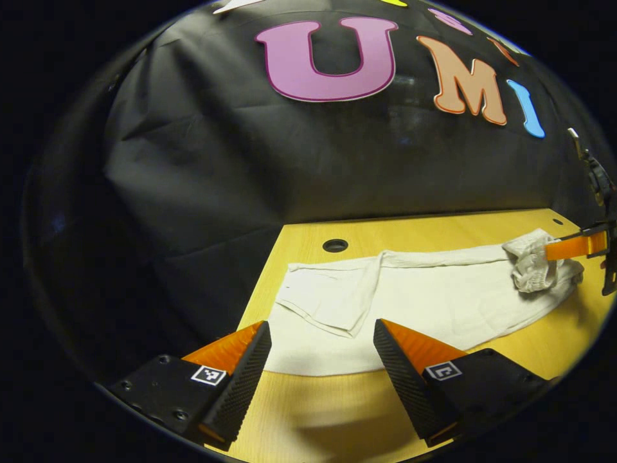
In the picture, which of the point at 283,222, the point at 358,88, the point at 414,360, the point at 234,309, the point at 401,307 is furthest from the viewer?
the point at 234,309

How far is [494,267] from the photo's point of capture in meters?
0.250

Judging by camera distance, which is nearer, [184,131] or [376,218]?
[184,131]

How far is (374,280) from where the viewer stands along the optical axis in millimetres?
291

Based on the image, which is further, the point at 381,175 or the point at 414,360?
the point at 381,175

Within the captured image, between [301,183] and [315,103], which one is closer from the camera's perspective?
[315,103]

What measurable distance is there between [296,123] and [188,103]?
262 mm

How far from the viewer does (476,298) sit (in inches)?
8.03

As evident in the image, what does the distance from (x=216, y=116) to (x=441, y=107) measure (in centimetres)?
51.4

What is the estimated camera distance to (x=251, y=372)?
3.37 inches

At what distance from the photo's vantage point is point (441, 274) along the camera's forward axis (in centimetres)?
27.1

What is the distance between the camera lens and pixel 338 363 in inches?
6.46

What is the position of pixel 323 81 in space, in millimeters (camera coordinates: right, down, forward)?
(24, -351, 317)

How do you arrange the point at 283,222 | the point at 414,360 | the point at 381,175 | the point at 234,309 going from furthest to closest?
the point at 234,309 > the point at 283,222 > the point at 381,175 > the point at 414,360

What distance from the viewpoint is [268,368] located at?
163 millimetres

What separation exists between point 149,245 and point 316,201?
493 mm

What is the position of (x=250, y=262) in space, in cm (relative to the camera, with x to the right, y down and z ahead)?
(-16.2, 9.7, 54.8)

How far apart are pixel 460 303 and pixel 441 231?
263 mm

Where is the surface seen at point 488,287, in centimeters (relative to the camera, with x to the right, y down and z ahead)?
(27.5, 9.6, 21.4)

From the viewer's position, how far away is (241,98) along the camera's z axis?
33.2 cm

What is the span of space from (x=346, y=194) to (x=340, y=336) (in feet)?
1.221

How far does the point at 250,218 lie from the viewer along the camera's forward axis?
1.643ft

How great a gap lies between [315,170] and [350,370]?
1.401ft
